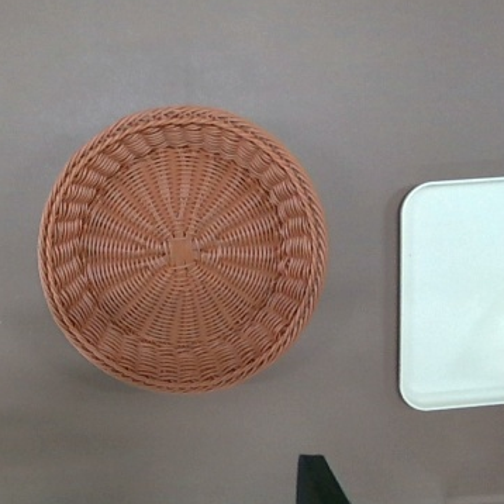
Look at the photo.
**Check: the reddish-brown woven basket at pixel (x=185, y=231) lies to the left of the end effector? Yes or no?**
no

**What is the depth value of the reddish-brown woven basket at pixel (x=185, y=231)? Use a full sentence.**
Looking through the camera, the reddish-brown woven basket at pixel (x=185, y=231) is about 23.3 inches away.

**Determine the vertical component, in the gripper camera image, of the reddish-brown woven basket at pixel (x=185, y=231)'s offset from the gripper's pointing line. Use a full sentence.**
Viewed through the wrist-mounted camera, the reddish-brown woven basket at pixel (x=185, y=231) is displaced vertically from the gripper's boresight by 1.6 inches up.

